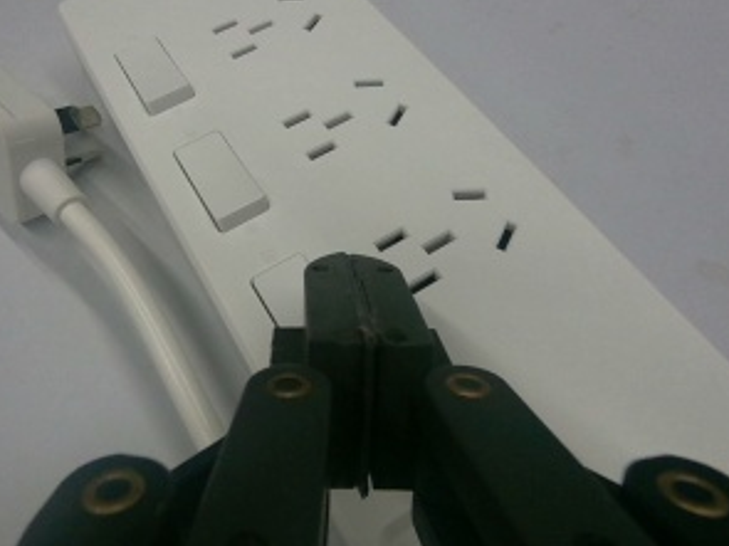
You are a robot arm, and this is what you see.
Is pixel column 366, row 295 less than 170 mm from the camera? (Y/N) Y.
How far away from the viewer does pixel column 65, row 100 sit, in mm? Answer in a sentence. I'd estimate 172 mm.
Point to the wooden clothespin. I can't find the wooden clothespin in this picture.
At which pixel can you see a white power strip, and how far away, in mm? column 421, row 184, 133 mm
